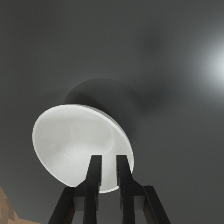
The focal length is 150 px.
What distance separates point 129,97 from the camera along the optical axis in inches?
6.40

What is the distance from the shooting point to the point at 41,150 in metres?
0.180

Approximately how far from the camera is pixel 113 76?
6.19 inches

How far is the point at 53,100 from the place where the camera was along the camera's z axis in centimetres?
18.9

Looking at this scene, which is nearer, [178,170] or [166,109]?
[166,109]

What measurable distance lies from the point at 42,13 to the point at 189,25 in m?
0.142

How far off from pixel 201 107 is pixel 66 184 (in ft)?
0.601

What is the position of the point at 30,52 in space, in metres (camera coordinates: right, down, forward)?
(-0.095, -0.069, 0.169)

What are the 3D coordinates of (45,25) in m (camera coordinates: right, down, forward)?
(-0.070, -0.090, 0.153)

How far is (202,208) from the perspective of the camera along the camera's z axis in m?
0.202

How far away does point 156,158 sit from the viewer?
0.613 feet

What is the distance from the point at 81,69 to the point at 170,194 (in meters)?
0.206

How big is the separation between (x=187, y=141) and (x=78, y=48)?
15.9 centimetres

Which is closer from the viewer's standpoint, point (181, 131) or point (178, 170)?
point (181, 131)

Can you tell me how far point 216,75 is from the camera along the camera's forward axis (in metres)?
0.134

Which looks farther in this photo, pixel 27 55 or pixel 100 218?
pixel 100 218

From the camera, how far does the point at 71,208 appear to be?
96 mm
